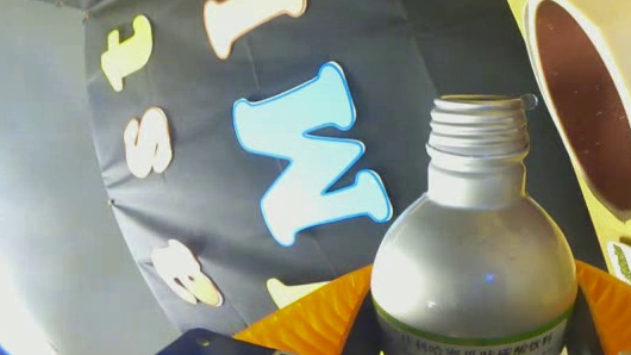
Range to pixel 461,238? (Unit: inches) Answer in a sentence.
The z-distance from the camera to pixel 461,238 is 3.8 in.

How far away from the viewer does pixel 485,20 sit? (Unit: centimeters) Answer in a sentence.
The distance between the lens and pixel 485,20 is 57.8 cm.

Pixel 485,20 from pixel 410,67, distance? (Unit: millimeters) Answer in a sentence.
A straight line from pixel 485,20 to pixel 410,67 would be 167 mm long.

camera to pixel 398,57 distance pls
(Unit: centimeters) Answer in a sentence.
Along the camera's viewing axis, pixel 398,57 is 66.3 cm out.

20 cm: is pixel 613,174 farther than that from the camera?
no

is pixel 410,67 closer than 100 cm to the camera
yes

